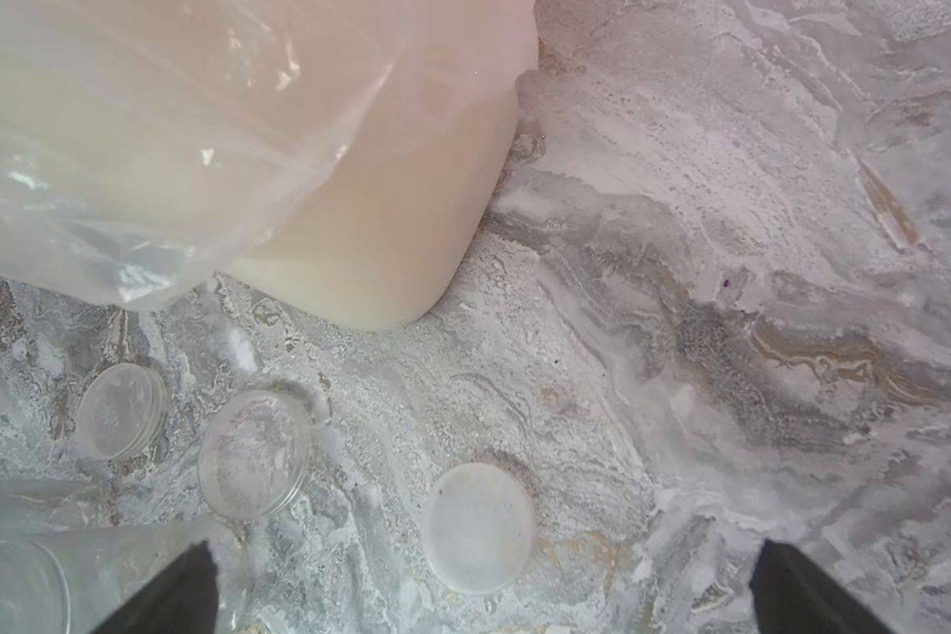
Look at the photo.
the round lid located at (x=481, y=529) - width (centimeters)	5.8
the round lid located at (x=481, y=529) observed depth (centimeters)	27.5
